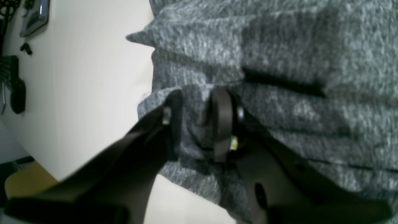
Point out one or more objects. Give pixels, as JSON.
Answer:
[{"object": "T-shirt", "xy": [311, 46]}]

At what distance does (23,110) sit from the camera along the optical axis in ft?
1.644

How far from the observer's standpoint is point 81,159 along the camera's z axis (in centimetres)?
27.6

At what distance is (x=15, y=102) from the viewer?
0.470 metres

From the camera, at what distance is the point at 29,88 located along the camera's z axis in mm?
454

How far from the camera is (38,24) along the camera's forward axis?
327mm
